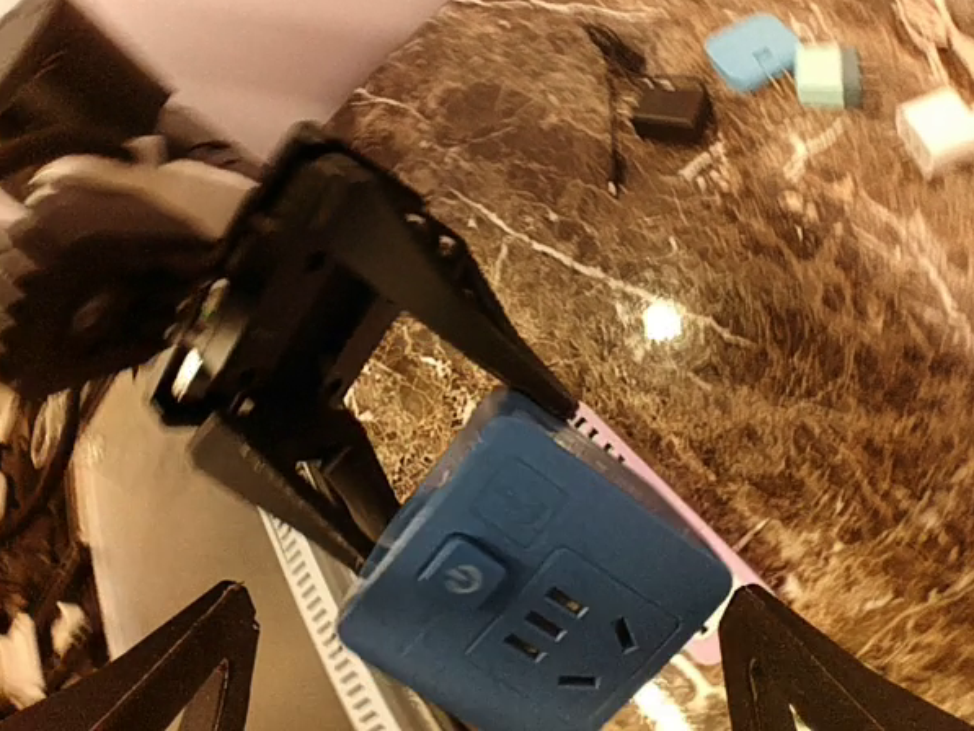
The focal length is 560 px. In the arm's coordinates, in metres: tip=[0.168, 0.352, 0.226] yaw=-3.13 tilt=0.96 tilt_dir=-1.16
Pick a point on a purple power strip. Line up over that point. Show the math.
Purple power strip: pixel (705, 650)
Going straight down, the gripper lands at: (490, 625)
Gap right in the image ≈ 0.006 m
Gap up in the image ≈ -0.040 m
Image right, in the arm's axes = (cos(yaw), sin(yaw)) = (cos(-3.13), sin(-3.13)) = (-1.000, -0.012)
Image up, in the arm's axes = (-sin(yaw), cos(yaw)) = (0.012, -1.000)
Move = gap right × image right + gap up × image up = 0.006 × (-1.000, -0.012) + (-0.040) × (0.012, -1.000) = (-0.006, 0.040) m
Goal = tip + move = (0.168, 0.352) + (-0.006, 0.040) = (0.162, 0.392) m
Distance to move = √((-0.006)² + 0.040²) = 0.040 m
Lined up already (within 0.02 m)? 0.040 ≥ 0.02, so no
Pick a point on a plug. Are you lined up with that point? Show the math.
Plug: pixel (940, 131)
Going straight down, the gripper lands at: (490, 625)
Gap right in the image ≈ 0.200 m
Gap up in the image ≈ 0.218 m
Image right, in the arm's axes = (cos(yaw), sin(yaw)) = (cos(-3.13), sin(-3.13)) = (-1.000, -0.012)
Image up, in the arm's axes = (-sin(yaw), cos(yaw)) = (0.012, -1.000)
Move = gap right × image right + gap up × image up = 0.200 × (-1.000, -0.012) + 0.218 × (0.012, -1.000) = (-0.197, -0.220) m
Goal = tip + move = (0.168, 0.352) + (-0.197, -0.220) = (-0.029, 0.132) m
Distance to move = √((-0.197)² + (-0.220)²) = 0.295 m
Lined up (within 0.02 m)? 0.295 ≥ 0.02, so no
